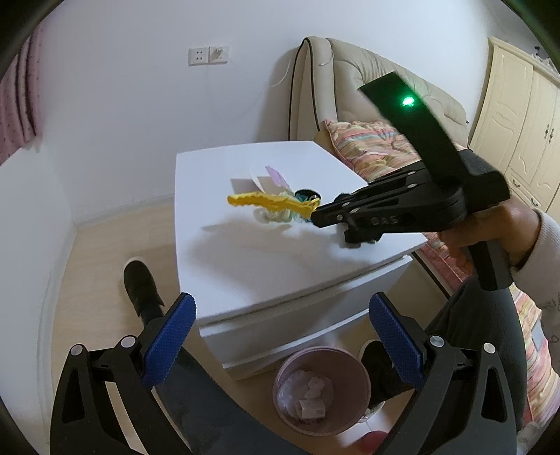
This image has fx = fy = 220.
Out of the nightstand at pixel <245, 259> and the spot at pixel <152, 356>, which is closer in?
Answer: The spot at pixel <152, 356>.
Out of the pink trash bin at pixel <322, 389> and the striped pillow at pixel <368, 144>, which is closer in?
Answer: The pink trash bin.
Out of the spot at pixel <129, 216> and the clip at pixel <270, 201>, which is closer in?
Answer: The clip at pixel <270, 201>.
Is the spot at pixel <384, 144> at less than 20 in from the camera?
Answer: No.
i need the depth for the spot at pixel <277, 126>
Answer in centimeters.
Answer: Roughly 98.3 cm.
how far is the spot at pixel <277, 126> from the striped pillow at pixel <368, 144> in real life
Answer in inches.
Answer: Roughly 19.8 in.
